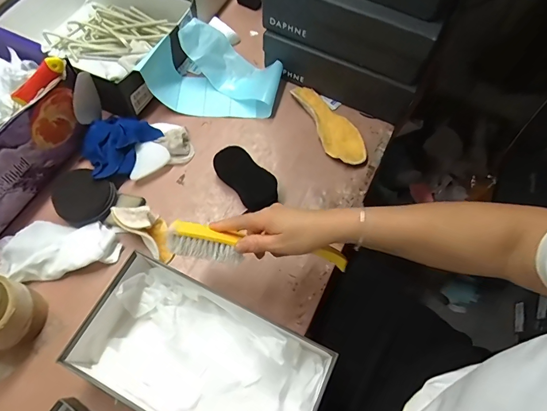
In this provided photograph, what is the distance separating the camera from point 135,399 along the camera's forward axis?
1.409 feet

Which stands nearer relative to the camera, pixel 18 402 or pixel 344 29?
pixel 18 402

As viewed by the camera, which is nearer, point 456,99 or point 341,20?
point 341,20

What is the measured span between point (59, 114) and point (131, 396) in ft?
1.411

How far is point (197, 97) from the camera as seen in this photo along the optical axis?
69.3 cm

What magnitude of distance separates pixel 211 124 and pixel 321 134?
0.682 feet

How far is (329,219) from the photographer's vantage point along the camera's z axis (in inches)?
16.06

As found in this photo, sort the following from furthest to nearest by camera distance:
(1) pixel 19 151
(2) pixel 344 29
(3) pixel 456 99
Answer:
(3) pixel 456 99, (2) pixel 344 29, (1) pixel 19 151

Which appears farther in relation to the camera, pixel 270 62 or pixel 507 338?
pixel 507 338

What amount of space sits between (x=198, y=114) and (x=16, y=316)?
0.436 meters

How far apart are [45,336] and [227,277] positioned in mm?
266

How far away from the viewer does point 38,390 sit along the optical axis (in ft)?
1.543

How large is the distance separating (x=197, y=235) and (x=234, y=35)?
0.491m

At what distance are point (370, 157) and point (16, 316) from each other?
59.0 cm

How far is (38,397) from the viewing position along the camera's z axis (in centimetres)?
46.8

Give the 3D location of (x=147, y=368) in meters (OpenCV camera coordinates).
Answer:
(-0.167, 0.216, 0.464)

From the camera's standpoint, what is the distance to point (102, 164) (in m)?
0.579

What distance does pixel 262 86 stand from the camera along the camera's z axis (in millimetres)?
677

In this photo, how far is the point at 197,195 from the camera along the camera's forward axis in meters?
0.607

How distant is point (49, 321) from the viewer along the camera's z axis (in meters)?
0.504

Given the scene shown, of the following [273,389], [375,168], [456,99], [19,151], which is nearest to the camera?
[273,389]

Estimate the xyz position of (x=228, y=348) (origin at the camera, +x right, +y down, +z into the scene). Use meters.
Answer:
(-0.062, 0.198, 0.486)

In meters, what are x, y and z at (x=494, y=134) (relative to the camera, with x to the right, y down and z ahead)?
(0.655, -0.211, 1.039)
